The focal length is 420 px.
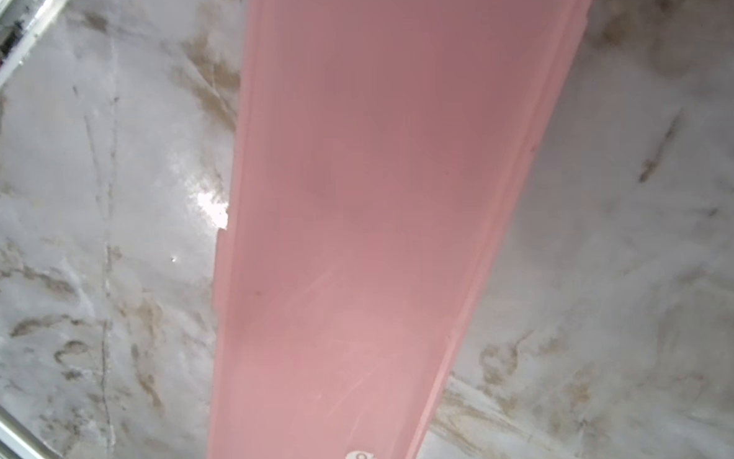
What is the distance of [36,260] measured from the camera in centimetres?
13.6

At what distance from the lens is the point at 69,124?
12.2 centimetres

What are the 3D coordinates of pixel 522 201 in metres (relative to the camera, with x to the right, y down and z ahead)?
(0.045, -0.007, 0.131)

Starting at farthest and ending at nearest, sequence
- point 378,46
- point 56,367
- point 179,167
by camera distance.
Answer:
point 56,367, point 179,167, point 378,46

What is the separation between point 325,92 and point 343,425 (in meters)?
0.100

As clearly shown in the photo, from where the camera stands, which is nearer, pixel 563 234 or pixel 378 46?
pixel 378 46

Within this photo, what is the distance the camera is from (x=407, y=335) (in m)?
0.128

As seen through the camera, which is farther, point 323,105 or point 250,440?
point 250,440

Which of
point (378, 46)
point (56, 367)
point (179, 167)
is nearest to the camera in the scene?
point (378, 46)

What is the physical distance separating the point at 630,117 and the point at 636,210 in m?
0.025

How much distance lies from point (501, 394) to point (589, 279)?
0.048m

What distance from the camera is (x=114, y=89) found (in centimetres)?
11.9

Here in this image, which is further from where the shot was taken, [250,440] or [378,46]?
[250,440]

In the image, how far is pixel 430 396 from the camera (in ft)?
0.442

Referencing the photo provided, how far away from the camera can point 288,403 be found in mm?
135

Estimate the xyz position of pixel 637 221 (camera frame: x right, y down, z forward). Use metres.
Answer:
(0.078, -0.001, 0.134)

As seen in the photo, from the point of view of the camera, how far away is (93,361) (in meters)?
0.150

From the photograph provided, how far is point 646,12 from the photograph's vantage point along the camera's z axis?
0.385 feet

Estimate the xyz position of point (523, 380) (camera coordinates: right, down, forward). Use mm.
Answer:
(54, 51, 151)

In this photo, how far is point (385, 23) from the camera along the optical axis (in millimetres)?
103

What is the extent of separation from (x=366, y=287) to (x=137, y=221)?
0.259 ft

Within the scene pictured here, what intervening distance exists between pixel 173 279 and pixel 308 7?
9.2 cm

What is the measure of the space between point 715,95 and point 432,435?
12.9 centimetres
